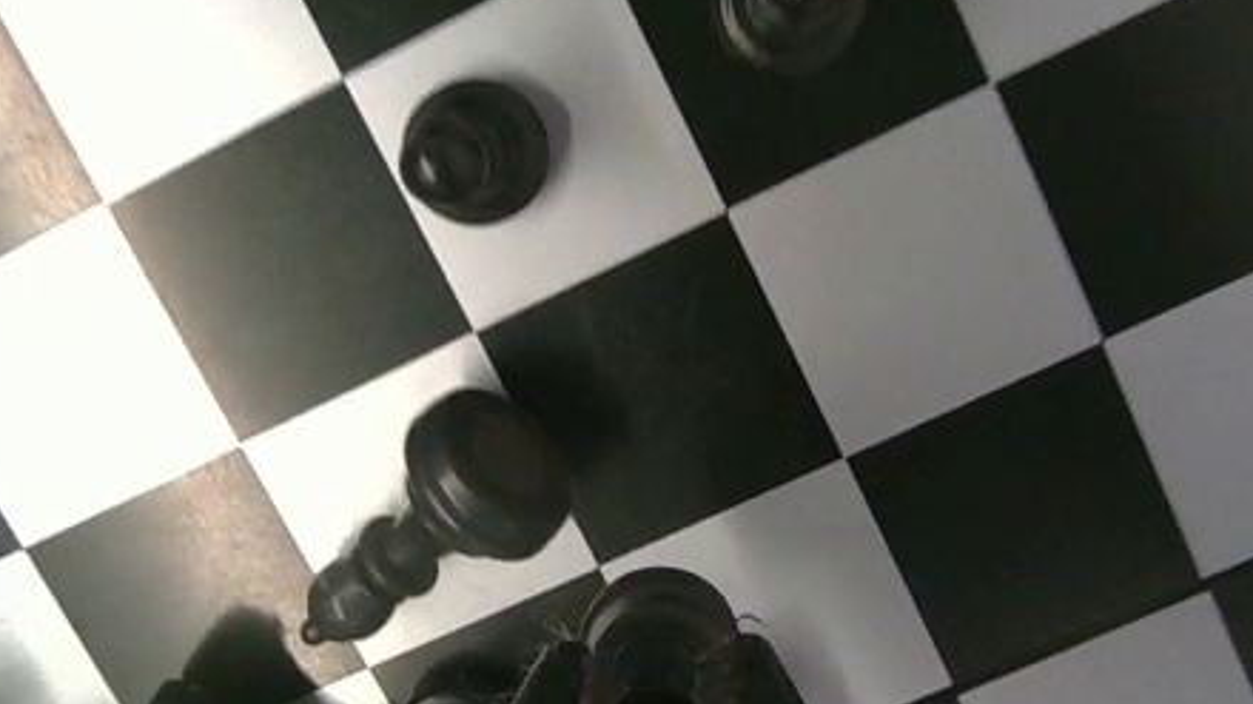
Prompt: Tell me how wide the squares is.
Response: Approximately 3.1 centimetres.

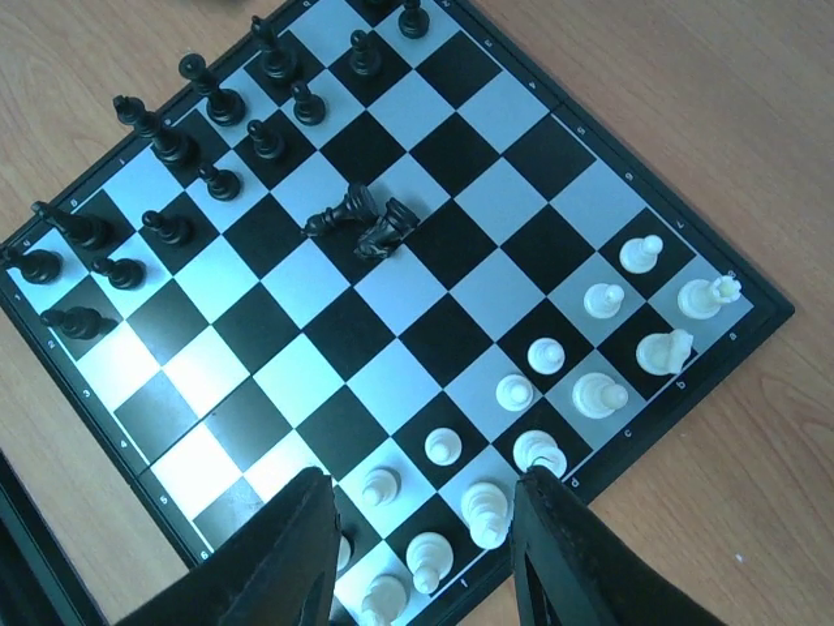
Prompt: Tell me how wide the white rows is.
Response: Approximately 1.6 centimetres.

